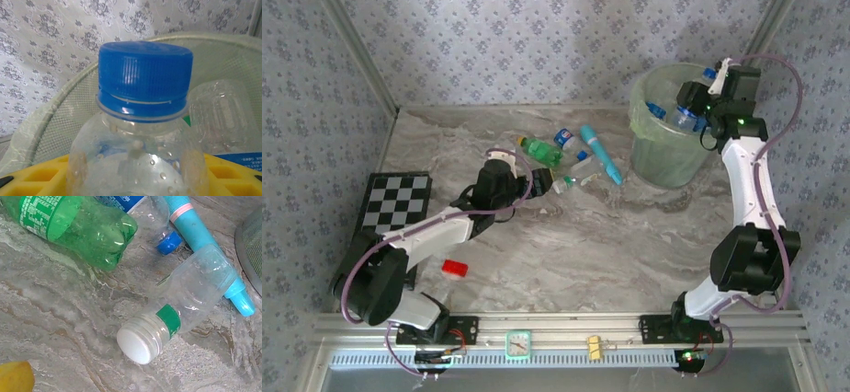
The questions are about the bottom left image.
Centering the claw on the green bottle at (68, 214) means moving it 8.0 centimetres left and 2.7 centimetres up.
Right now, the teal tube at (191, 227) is 27.9 centimetres from the gripper tips.
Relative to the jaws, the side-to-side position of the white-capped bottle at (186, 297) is 2.7 centimetres right.
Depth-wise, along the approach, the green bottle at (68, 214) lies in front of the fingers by 15.7 centimetres.
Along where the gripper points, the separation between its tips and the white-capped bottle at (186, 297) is 14.8 centimetres.
